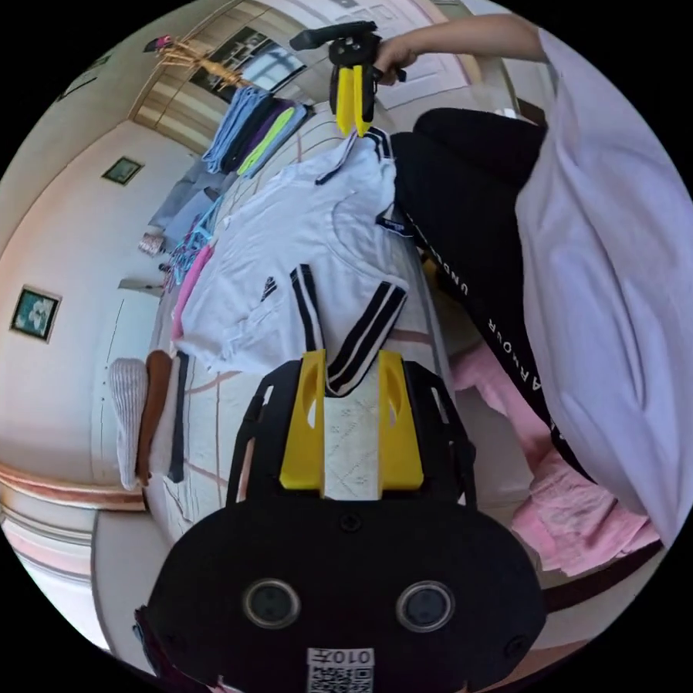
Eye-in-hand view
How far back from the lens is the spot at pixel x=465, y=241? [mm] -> 223 millimeters.
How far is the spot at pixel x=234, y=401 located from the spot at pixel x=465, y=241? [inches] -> 16.3 inches.
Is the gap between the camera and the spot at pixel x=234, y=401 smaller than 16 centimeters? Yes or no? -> No.
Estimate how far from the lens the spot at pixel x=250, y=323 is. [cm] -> 32.3 centimeters.
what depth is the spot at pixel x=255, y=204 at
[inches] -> 20.5 inches.
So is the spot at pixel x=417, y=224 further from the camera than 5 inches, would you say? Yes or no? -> Yes.
